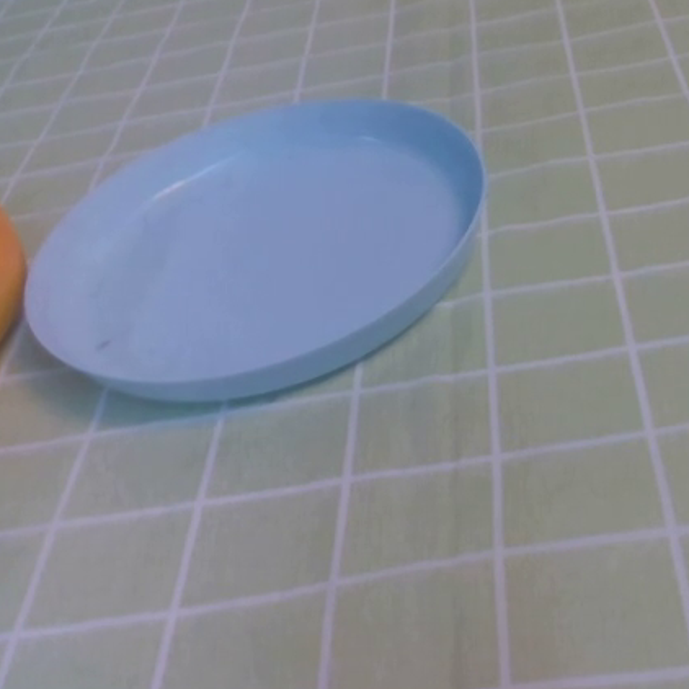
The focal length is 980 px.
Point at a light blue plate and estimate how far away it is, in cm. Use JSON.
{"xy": [262, 257], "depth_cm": 39.7}
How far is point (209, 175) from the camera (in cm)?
45.0
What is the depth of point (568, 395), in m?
0.32
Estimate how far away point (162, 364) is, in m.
0.36
